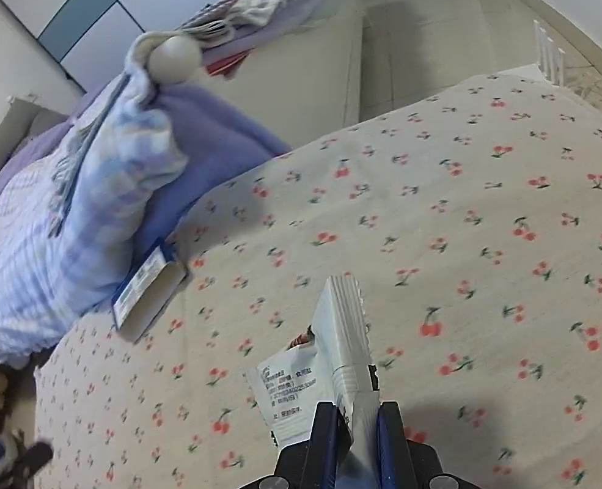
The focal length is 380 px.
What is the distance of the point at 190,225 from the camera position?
37.3cm

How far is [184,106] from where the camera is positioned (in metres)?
0.335

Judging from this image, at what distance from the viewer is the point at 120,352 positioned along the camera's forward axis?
0.345m

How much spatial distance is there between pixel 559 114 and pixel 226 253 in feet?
1.005

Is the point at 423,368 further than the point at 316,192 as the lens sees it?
No

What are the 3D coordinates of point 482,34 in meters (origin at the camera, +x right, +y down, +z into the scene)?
(0.576, -0.768, 1.060)

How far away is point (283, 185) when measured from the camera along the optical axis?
1.066ft

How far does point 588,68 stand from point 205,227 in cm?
102.8

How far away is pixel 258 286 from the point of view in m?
0.286

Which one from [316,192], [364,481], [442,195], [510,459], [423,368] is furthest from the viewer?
[316,192]

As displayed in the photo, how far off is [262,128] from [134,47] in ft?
0.514

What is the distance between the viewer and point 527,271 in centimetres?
18.7

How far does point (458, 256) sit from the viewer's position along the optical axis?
8.49 inches

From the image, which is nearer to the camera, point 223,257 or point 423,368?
point 423,368

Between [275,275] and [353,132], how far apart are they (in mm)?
148

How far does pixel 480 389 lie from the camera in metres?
0.163

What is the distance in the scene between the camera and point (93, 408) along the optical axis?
0.325 metres

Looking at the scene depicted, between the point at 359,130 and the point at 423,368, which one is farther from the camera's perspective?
the point at 359,130

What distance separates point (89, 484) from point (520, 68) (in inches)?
46.59

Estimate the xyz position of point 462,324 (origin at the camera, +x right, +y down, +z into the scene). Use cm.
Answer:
(8.8, 4.2, 18.9)

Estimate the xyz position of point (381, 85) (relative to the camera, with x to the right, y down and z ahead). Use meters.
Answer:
(0.222, -0.494, 1.065)

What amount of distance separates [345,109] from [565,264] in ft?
2.352

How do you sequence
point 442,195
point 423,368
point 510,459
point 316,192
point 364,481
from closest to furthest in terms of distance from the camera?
point 364,481 → point 510,459 → point 423,368 → point 442,195 → point 316,192
